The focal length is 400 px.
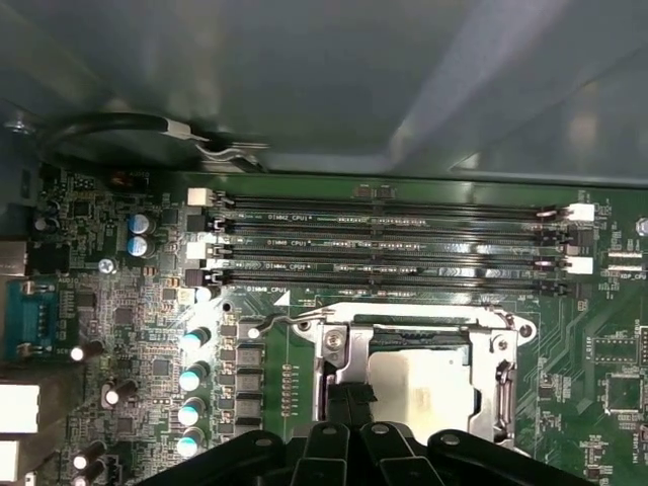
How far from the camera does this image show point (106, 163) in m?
0.157

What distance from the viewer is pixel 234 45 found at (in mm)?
78

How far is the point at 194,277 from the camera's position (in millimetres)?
149

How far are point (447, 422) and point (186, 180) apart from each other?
5.75 inches

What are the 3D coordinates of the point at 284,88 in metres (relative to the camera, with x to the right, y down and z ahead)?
(-0.009, -0.038, 0.097)

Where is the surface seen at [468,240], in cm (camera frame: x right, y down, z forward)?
(6.2, -0.3, 16.9)

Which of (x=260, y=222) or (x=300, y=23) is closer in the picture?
(x=300, y=23)

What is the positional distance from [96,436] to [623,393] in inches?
8.85

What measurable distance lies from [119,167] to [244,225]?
0.185 ft

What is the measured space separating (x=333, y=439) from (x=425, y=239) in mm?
93

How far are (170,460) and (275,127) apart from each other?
14.1 centimetres

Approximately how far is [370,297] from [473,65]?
0.107 metres

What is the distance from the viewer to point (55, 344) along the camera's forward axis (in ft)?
0.538

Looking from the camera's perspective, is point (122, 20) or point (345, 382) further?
point (345, 382)

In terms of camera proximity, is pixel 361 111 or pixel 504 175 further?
pixel 504 175

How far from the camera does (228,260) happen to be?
165mm

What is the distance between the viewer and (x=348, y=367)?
6.35 inches

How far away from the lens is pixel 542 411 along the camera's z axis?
6.72 inches

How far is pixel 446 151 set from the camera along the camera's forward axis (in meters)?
0.136

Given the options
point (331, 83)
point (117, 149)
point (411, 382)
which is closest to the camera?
point (331, 83)

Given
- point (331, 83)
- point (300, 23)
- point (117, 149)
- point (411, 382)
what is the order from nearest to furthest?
point (300, 23)
point (331, 83)
point (117, 149)
point (411, 382)

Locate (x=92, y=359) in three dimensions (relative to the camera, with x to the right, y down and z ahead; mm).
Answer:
(-95, 47, 166)

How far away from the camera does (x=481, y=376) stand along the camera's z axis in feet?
0.534
